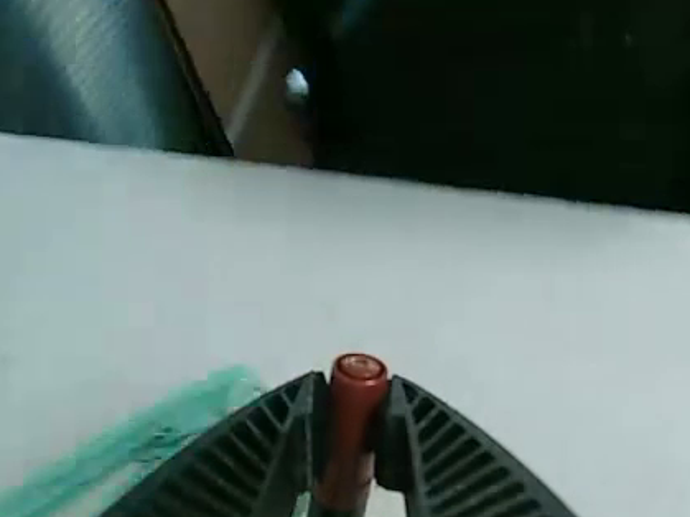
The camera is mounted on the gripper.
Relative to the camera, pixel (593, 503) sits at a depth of 0.388 meters.
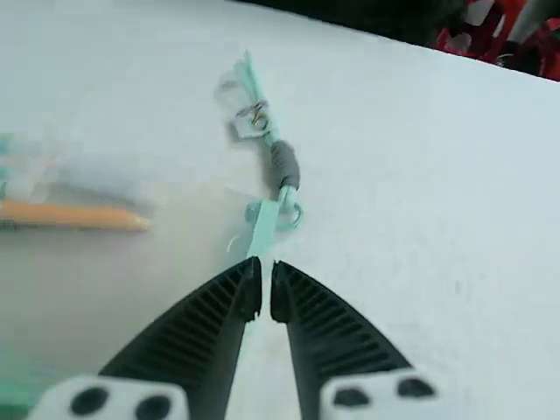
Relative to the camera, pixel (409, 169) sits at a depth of 0.290 meters.
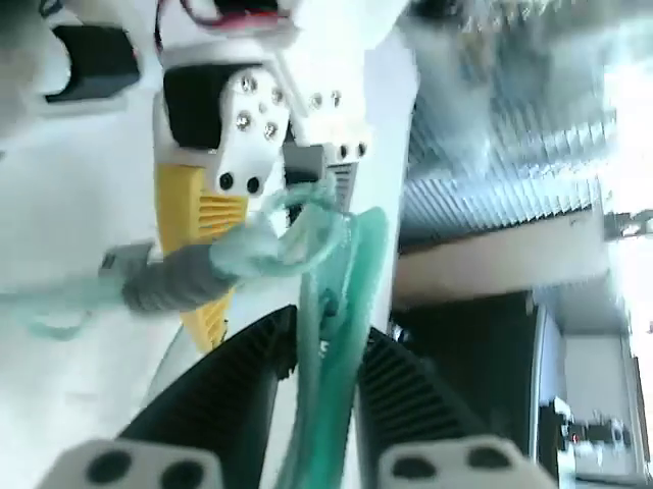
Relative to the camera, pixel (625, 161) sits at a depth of 1.031 meters.
